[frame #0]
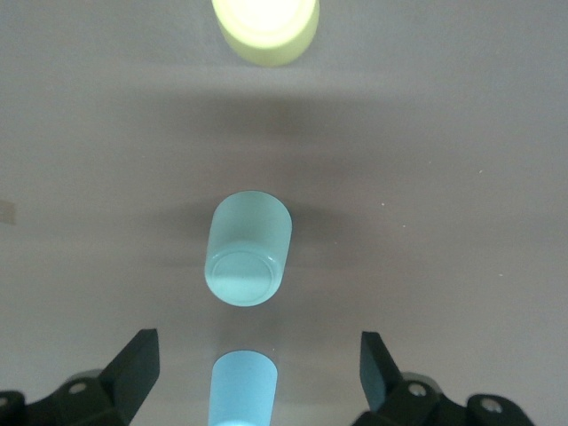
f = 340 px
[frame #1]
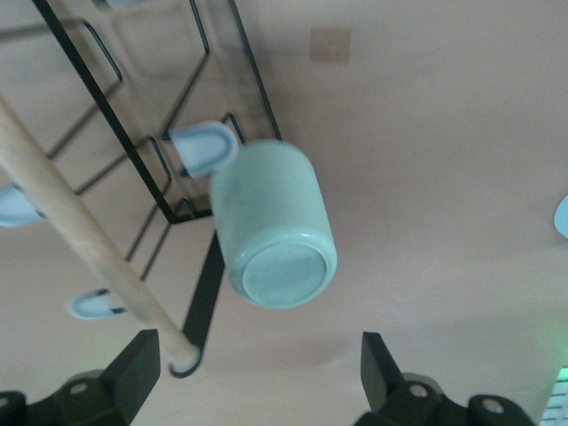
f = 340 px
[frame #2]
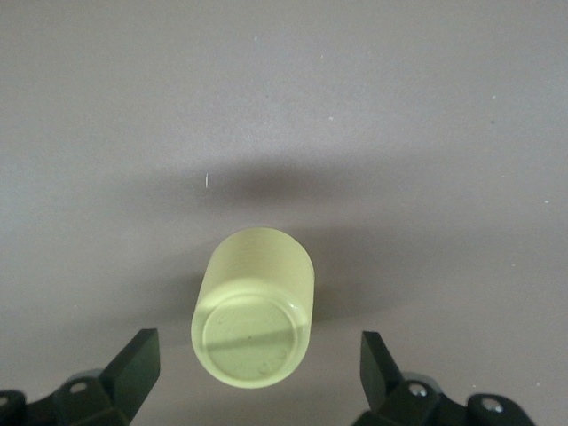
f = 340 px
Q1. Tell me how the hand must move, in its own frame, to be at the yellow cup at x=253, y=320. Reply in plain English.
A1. Head 0.4cm to the left, 1.3cm up and 0.8cm back.

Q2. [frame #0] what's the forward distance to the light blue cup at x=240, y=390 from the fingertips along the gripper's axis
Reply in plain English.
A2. 16.7cm along the approach axis.

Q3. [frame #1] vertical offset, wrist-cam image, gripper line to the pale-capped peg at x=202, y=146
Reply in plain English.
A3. Go 9.0cm up.

